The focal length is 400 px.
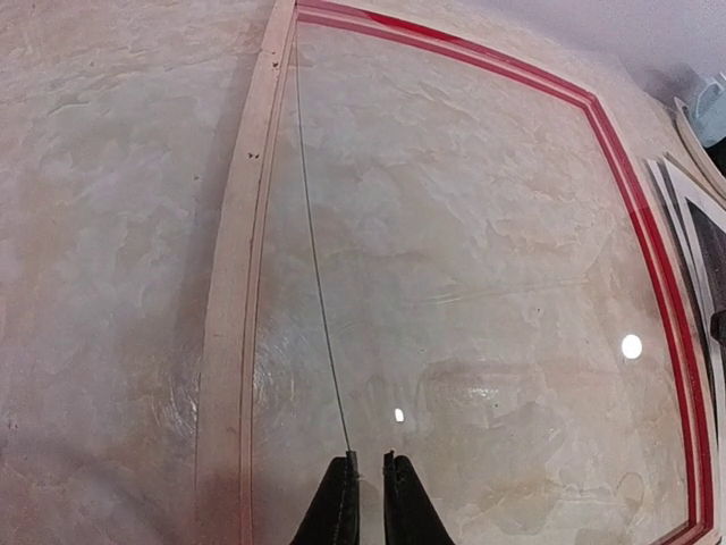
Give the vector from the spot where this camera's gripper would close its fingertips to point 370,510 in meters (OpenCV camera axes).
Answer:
(0.001, 0.048, 0.053)

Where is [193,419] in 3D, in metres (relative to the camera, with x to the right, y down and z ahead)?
(-0.068, 0.058, 0.143)

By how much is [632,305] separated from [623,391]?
0.227ft

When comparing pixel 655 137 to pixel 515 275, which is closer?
pixel 515 275

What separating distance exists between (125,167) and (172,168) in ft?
0.088

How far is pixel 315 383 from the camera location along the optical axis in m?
0.165

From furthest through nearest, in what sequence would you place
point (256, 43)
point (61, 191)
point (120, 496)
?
1. point (256, 43)
2. point (61, 191)
3. point (120, 496)

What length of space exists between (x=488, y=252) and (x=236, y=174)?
0.145 m

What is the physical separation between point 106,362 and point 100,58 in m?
0.206

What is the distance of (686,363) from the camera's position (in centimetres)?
23.9

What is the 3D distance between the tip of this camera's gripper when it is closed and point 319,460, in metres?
0.065

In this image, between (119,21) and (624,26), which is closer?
(119,21)

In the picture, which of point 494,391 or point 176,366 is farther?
point 494,391

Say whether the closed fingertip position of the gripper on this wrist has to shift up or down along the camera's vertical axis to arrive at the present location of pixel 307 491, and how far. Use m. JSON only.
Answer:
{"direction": "down", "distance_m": 0.037}

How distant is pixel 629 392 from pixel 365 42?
1.042 feet

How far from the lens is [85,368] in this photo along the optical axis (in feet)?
0.446

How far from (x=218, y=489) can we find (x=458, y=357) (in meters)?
0.125

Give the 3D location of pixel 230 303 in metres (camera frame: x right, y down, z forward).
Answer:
(-0.057, 0.013, 0.164)

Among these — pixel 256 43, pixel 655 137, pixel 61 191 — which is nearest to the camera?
pixel 61 191

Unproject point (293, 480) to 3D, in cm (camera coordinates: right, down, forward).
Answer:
(-2.8, 8.3, 14.4)

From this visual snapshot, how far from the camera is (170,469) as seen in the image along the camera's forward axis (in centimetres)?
13.2

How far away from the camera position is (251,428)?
14.9cm

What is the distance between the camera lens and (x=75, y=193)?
0.539ft

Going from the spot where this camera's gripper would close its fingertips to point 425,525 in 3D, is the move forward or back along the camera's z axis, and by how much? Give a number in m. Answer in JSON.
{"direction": "back", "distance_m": 0.033}

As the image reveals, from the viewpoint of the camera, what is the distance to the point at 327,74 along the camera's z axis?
0.822ft

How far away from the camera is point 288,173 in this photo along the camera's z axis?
20.6cm

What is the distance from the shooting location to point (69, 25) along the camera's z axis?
0.688 feet
